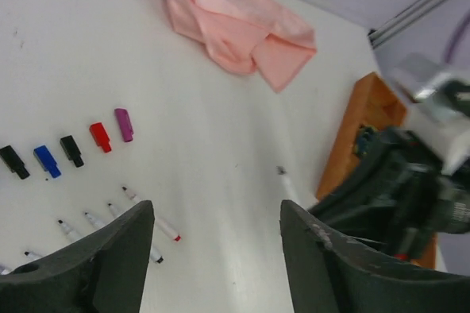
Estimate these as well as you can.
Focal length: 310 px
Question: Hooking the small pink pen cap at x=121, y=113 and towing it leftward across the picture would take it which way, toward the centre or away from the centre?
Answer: away from the centre

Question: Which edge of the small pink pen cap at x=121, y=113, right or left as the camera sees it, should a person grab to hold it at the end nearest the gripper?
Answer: right

